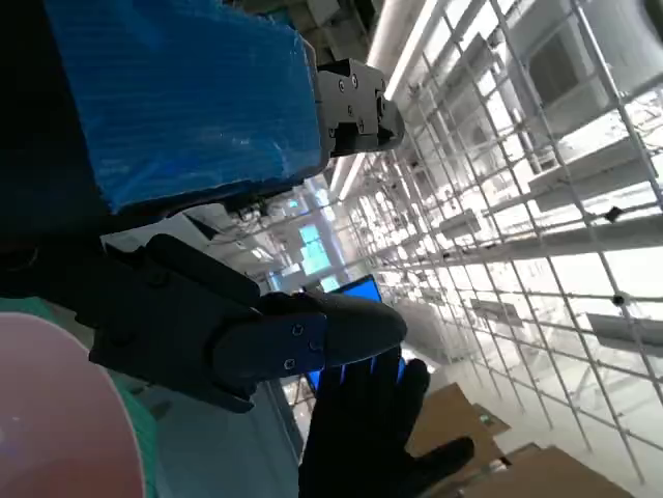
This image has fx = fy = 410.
<question>how much further is point (x=319, y=191) than point (x=537, y=280) from the cam</question>
<answer>around 176 cm</answer>
<question>Guess how far point (x=297, y=436) is from the lens.</question>
<answer>around 119 cm</answer>
<question>What is the true 3D distance from point (x=537, y=280) to point (x=297, y=436)?</question>
<answer>around 315 cm</answer>
<question>Distance of point (x=531, y=366) from the lens?</question>
<answer>around 411 cm</answer>
<question>How far back from the lens is point (x=625, y=310)?</question>
<answer>around 278 cm</answer>
<question>Say which is more distant from the camera: point (x=593, y=24) or point (x=602, y=431).</question>
<answer>point (x=602, y=431)</answer>
